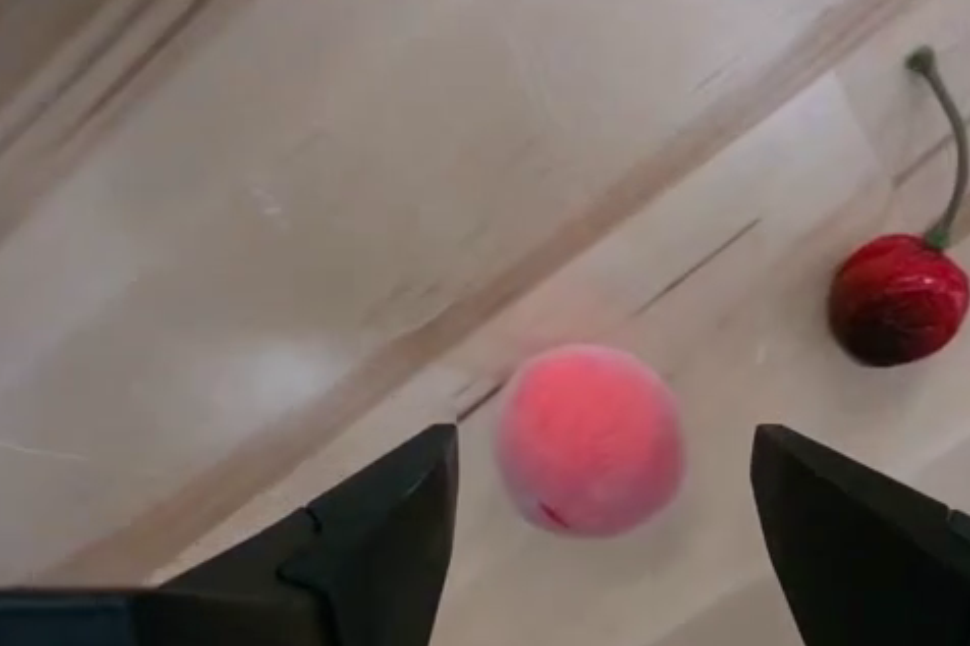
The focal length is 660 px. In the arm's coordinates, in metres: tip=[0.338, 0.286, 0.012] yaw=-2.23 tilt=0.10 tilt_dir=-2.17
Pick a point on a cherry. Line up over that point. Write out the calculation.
Cherry: pixel (899, 300)
Spot straight below the gripper: (619, 459)
Offset right in the image ~ 0.049 m
Offset up in the image ~ 0.024 m
Image right, in the arm's axes = (cos(yaw), sin(yaw)) = (cos(-2.23), sin(-2.23)) = (-0.612, -0.790)
Image up, in the arm's axes = (-sin(yaw), cos(yaw)) = (0.790, -0.612)
Move = offset right * image right + offset up * image up = 0.049 * (-0.612, -0.790) + 0.024 * (0.790, -0.612) = (-0.011, -0.053) m
Goal = tip + move = (0.338, 0.286) + (-0.011, -0.053) = (0.327, 0.233) m
Length of the move = sqrt((-0.011)**2 + (-0.053)**2) = 0.054 m
Already lined up (within 0.02 m)? 0.054 >= 0.02, so no
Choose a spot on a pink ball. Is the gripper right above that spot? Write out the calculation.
Pink ball: pixel (589, 439)
Spot straight below the gripper: (619, 459)
Offset right in the image ~ -0.006 m
Offset up in the image ~ 0.007 m
Image right, in the arm's axes = (cos(yaw), sin(yaw)) = (cos(-2.23), sin(-2.23)) = (-0.612, -0.790)
Image up, in the arm's axes = (-sin(yaw), cos(yaw)) = (0.790, -0.612)
Move = offset right * image right + offset up * image up = -0.006 * (-0.612, -0.790) + 0.007 * (0.790, -0.612) = (0.009, 0.000) m
Goal = tip + move = (0.338, 0.286) + (0.009, 0.000) = (0.347, 0.286) m
Length of the move = sqrt(0.009**2 + 0.000**2) = 0.009 m
Lined up (within 0.02 m)? 0.009 < 0.02, so yes
